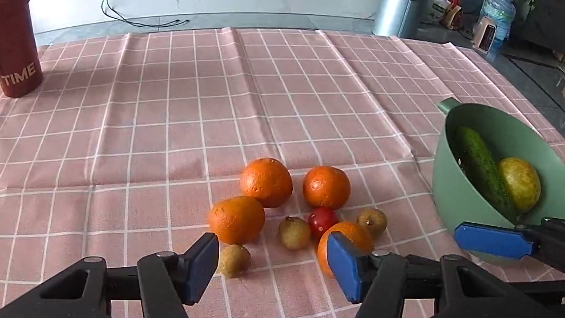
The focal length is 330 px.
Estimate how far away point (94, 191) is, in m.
0.285
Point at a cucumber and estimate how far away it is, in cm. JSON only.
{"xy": [482, 164], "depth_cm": 30.5}
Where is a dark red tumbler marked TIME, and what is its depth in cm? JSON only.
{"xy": [9, 39], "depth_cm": 31.4}
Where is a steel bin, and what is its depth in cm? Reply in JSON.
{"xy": [402, 1], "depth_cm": 146.4}
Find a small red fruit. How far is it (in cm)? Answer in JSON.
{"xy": [323, 218], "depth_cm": 27.1}
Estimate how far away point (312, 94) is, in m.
0.439
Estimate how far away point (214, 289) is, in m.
0.239
